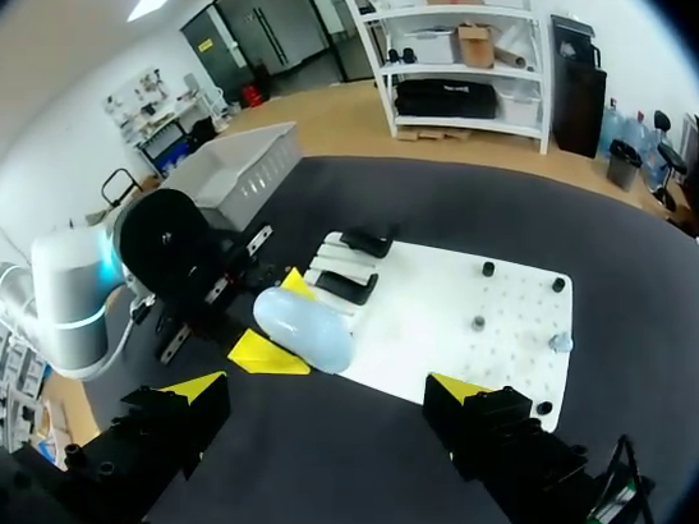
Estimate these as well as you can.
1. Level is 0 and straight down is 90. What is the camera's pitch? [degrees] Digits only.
50
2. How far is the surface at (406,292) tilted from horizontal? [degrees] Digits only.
1
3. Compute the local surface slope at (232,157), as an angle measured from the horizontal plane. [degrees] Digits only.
71
